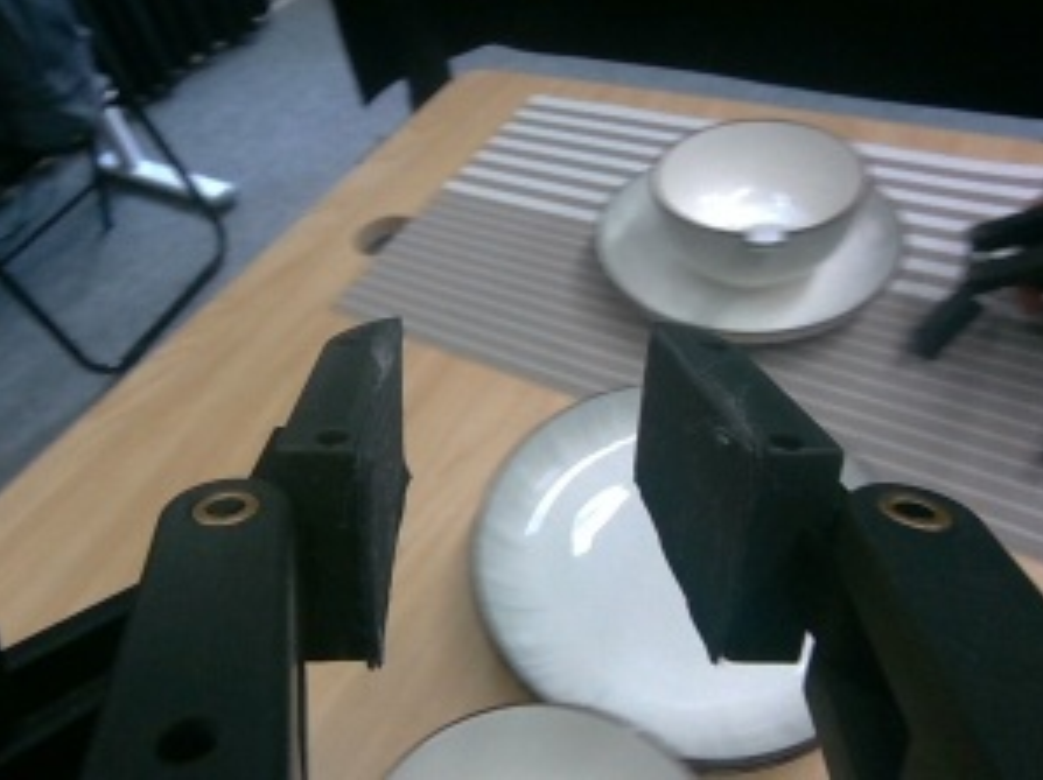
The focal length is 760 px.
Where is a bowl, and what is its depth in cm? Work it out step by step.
Position in the image: (757, 180)
Edge pixels: (665, 232), (861, 167)
Span in the image = sqrt((861 - 665)**2 + (232 - 167)**2) = 206 px
Actual span ~ 11.7 cm
Distance from the camera = focal length * actual span / span in the image = 760 * 11.7 / 206 = 43.2 cm
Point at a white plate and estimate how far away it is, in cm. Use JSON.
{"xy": [782, 313], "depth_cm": 44.4}
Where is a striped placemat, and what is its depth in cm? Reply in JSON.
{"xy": [488, 278], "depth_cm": 52.8}
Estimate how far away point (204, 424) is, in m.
0.48
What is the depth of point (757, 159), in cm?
47.0
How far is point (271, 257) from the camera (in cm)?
59.5
